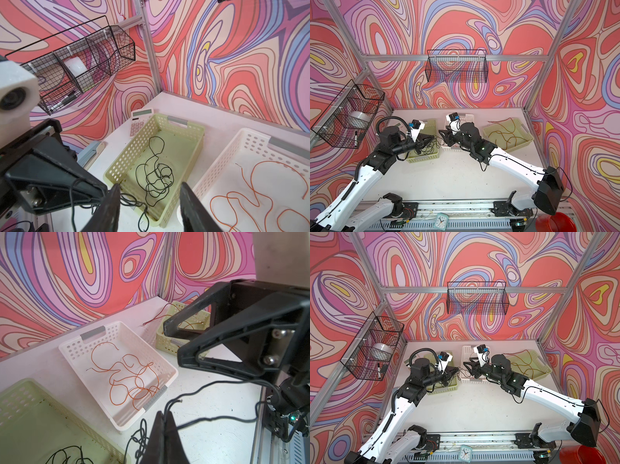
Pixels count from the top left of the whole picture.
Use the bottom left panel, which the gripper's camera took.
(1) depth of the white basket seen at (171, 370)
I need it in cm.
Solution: approx. 39.4 cm
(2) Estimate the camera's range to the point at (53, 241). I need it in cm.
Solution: approx. 40.7 cm
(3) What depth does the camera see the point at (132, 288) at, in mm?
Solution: approx. 720 mm
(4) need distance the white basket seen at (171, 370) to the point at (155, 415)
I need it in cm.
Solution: approx. 12.9 cm
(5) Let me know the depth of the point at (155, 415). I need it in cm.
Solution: approx. 37.4 cm
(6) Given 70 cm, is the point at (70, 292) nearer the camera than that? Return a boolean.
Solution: true
